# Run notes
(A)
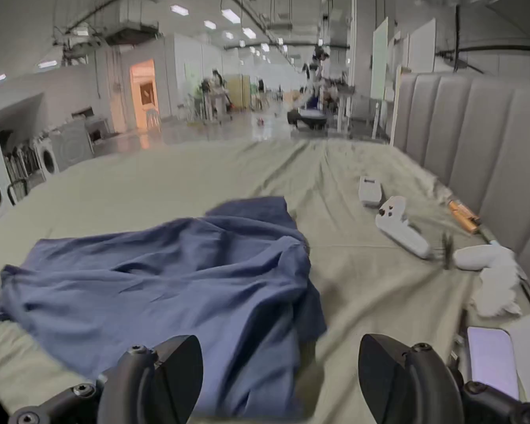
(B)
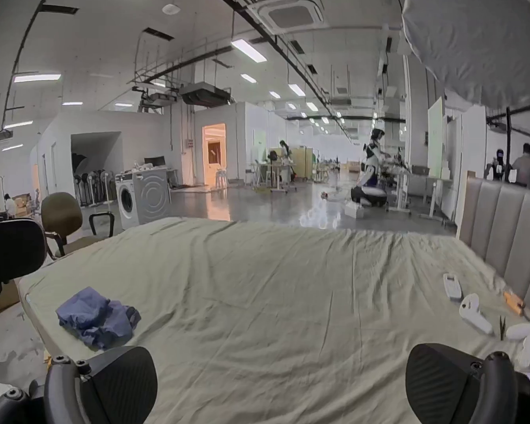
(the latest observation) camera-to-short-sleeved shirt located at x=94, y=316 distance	40.3 cm
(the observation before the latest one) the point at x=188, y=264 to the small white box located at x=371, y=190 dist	41.3 cm
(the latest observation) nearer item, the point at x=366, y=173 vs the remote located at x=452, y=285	the remote located at x=452, y=285
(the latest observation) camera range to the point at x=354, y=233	105.8 cm
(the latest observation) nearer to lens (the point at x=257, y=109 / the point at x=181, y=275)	the point at x=181, y=275
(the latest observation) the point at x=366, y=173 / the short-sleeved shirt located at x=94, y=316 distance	439.0 cm
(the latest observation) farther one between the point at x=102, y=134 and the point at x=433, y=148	the point at x=102, y=134
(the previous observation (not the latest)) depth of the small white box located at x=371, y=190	47.6 cm
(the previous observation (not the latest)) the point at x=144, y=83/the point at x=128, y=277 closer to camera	the point at x=128, y=277
